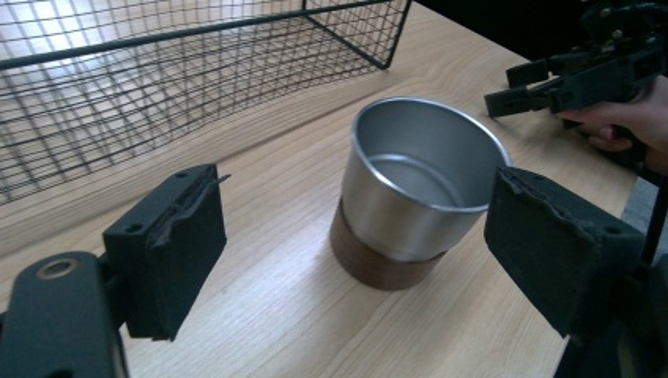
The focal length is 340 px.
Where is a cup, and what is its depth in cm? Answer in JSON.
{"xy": [427, 155], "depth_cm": 20.9}
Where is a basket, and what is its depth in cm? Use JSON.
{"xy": [289, 46], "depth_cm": 36.5}
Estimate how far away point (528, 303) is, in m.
0.211
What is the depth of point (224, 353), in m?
0.165
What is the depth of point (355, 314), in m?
0.188
